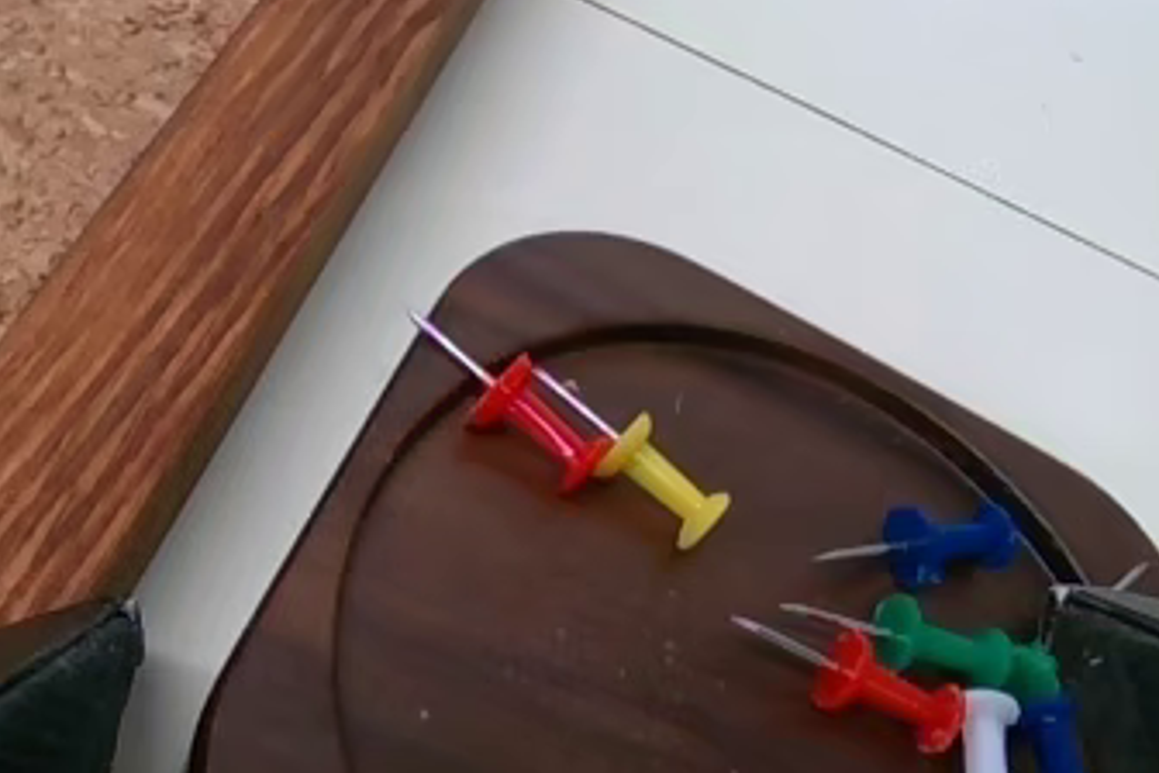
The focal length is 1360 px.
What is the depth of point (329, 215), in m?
0.134
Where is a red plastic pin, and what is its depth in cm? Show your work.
Position in the image: (857, 681)
Edge pixels: (731, 622), (959, 721)
Span in the image = √((959 − 731)² + (721 − 622)²) = 249 px
Real span ≈ 2.3 cm
Distance = focal length × real span ÷ span in the image = 1360 × 2.3 ÷ 249 = 12.6 cm
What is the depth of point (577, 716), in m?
0.119
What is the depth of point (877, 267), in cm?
18.0
